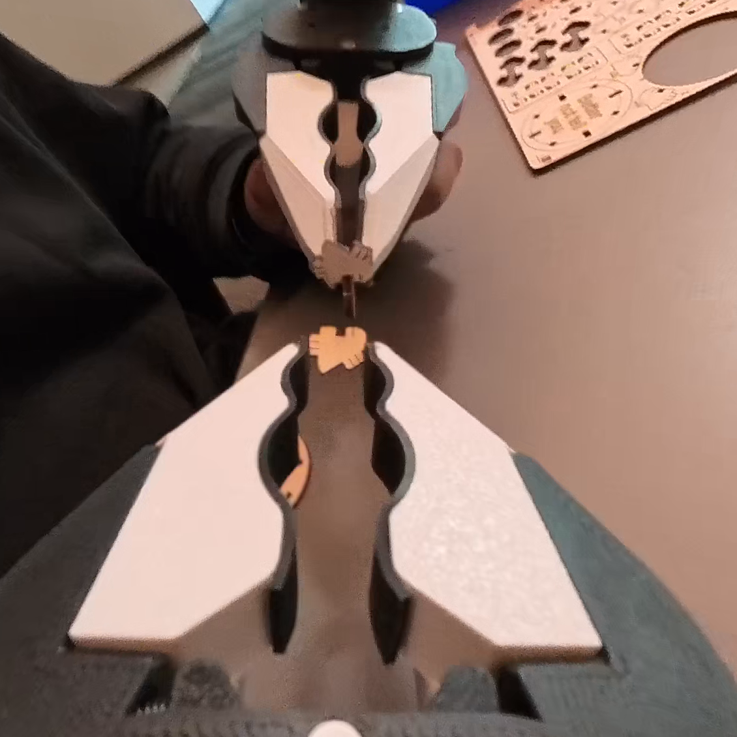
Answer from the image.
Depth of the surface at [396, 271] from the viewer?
29.4 cm.
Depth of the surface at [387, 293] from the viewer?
28.7 cm.
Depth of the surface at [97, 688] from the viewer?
5.5 cm.
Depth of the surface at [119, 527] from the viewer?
7.5 cm.
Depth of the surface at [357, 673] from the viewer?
18.2 cm.
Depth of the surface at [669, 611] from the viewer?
6.8 cm.
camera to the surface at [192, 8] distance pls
367.0 cm.
